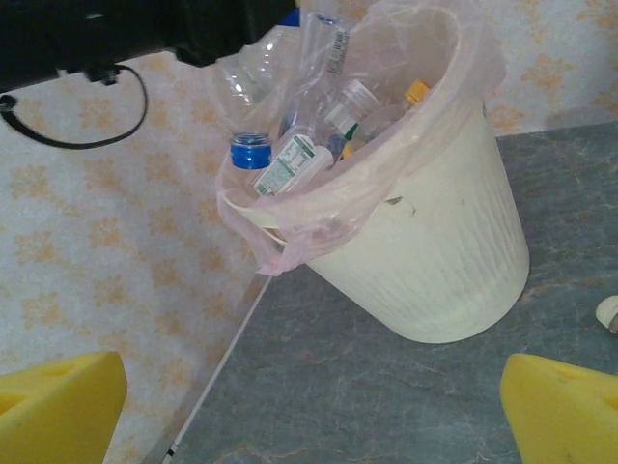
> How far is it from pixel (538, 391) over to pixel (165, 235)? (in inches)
26.4 in
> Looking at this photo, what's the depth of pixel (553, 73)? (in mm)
492 mm
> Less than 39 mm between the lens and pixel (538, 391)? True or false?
false
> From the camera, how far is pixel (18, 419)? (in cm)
6.1 cm
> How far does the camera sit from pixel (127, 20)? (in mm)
178 mm
